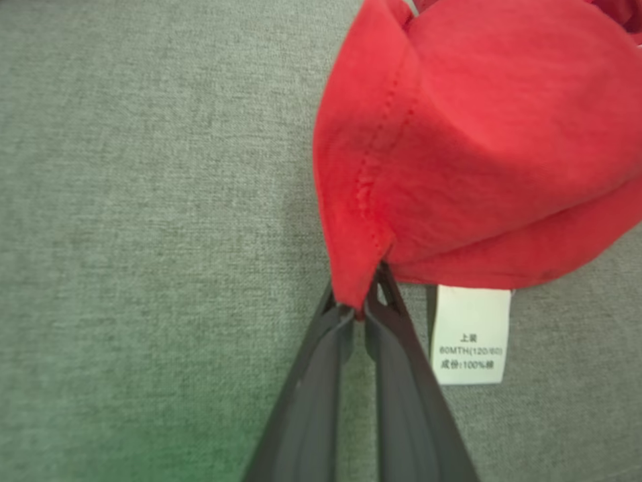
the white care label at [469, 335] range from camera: 10 cm
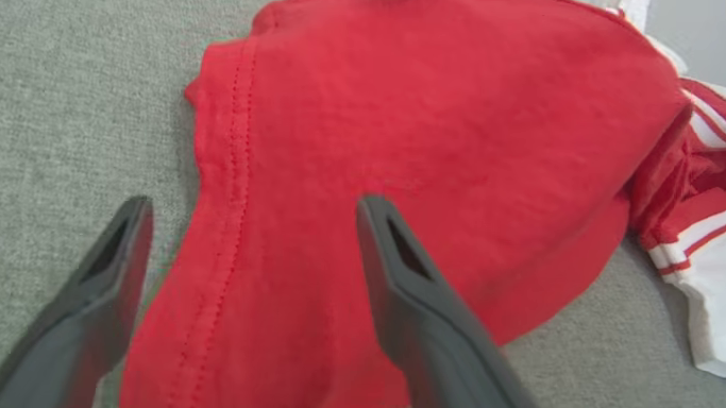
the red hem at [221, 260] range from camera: 13 cm
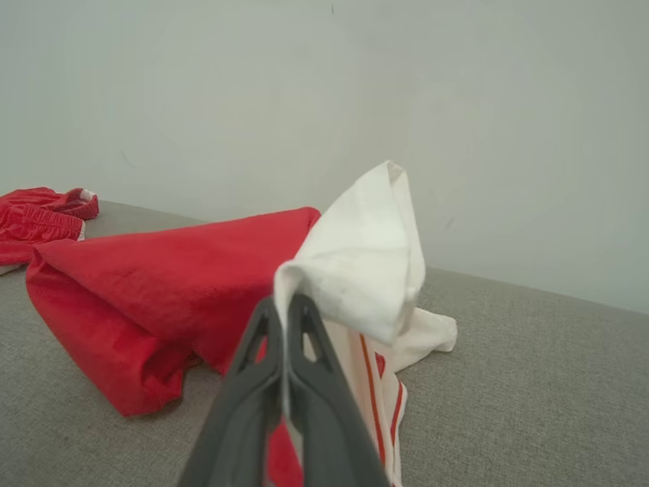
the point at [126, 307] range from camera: 22 cm
